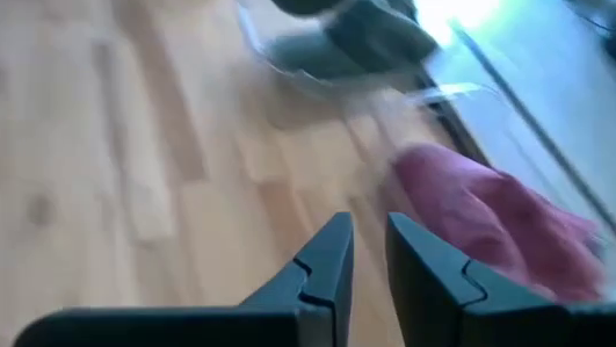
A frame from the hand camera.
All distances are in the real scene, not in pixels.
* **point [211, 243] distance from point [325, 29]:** 11.5 in
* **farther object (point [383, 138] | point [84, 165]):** point [383, 138]
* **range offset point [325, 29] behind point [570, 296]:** 7.3 in
